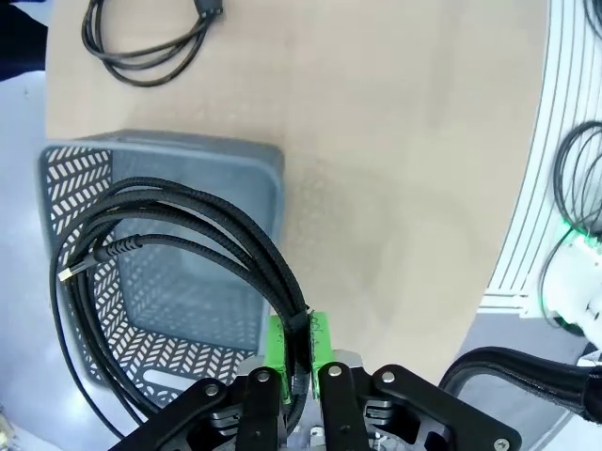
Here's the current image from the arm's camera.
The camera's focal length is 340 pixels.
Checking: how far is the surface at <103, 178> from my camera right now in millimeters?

342

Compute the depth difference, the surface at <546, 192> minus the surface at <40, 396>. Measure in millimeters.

-1363

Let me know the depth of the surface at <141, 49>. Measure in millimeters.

303

